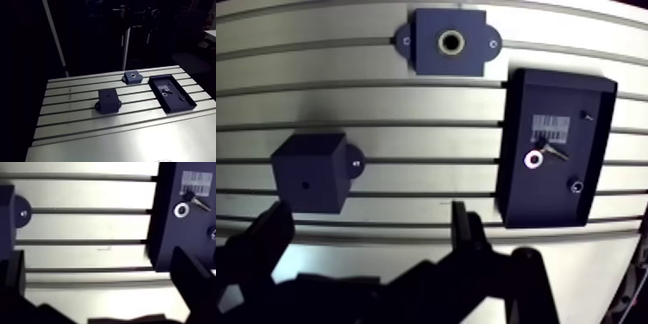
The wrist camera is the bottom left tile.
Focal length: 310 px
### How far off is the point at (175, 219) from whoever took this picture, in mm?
around 451 millimetres

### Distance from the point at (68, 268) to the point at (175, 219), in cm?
around 18.0 centimetres

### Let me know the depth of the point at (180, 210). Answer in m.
around 0.442 metres

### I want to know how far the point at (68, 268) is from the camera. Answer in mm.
around 472 millimetres

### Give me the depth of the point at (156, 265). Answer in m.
around 0.459 metres

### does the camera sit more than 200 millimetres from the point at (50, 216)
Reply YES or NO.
YES

